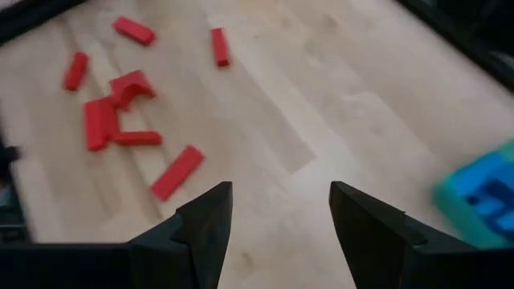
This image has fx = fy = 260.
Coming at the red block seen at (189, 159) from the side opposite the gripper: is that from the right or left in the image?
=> left
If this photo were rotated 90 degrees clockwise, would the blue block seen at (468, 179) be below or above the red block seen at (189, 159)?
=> below
